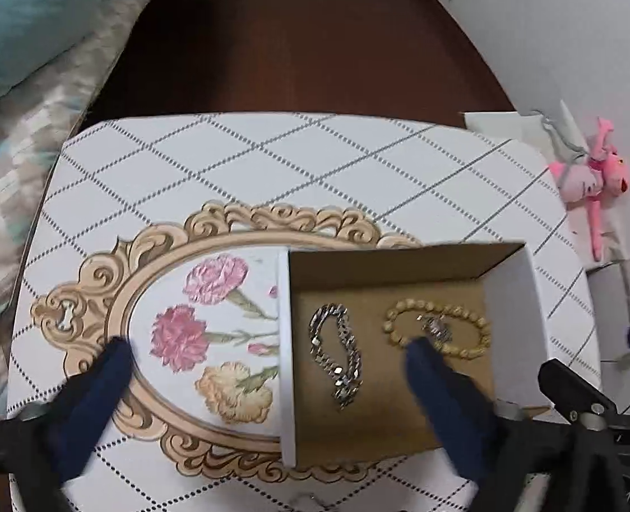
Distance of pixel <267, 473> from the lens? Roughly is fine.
Close to 0.20m.
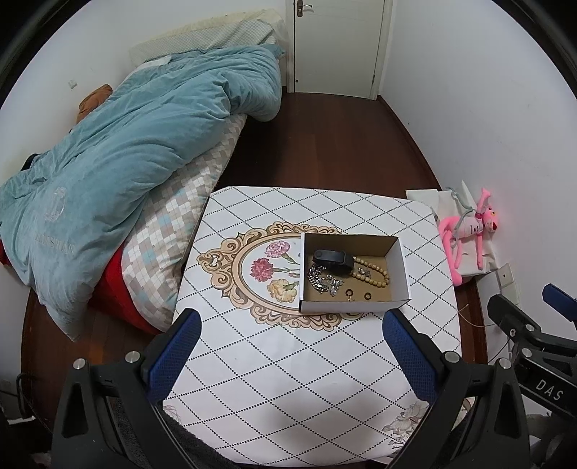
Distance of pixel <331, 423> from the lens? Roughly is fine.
Close to 0.27m.
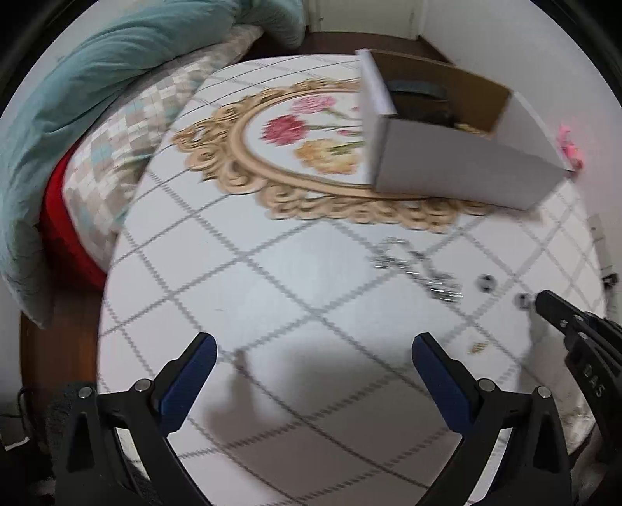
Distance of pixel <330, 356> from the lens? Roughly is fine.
Close to 0.14m.
